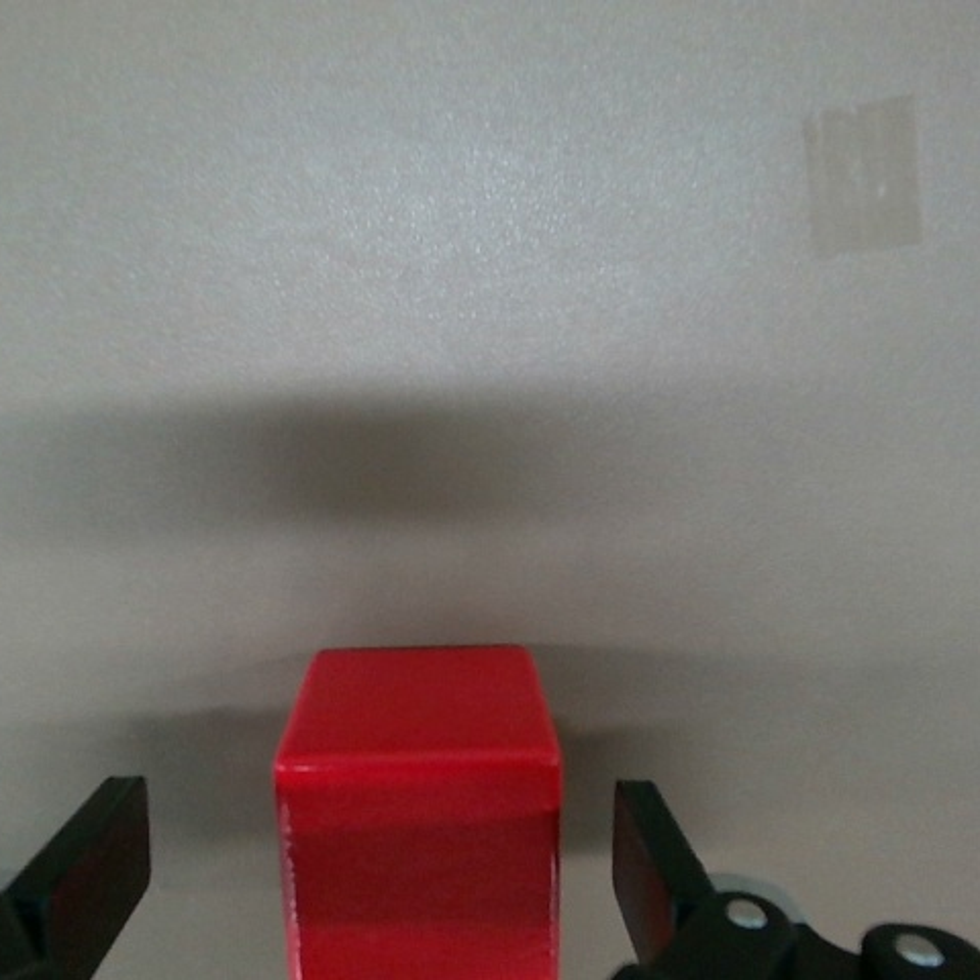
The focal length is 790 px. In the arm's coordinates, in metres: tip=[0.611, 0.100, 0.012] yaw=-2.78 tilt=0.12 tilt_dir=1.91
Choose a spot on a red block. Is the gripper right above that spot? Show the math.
Red block: at (417, 766)
Going straight down, the gripper lands at: (383, 797)
Error right in the image: about 0.009 m
Error up in the image: about 0.027 m
Image right, in the arm's axes = (cos(yaw), sin(yaw)) = (cos(-2.78), sin(-2.78)) = (-0.935, -0.354)
Image up, in the arm's axes = (-sin(yaw), cos(yaw)) = (0.354, -0.935)
Move = error right * image right + error up * image up = 0.009 * (-0.935, -0.354) + 0.027 * (0.354, -0.935) = (0.001, -0.028) m
New position = tip + move = (0.611, 0.100) + (0.001, -0.028) = (0.612, 0.072) m
Length of the move = sqrt(0.001^2 + (-0.028)^2) = 0.028 m
Lined up (within 0.02 m)? 0.028 >= 0.02, so no
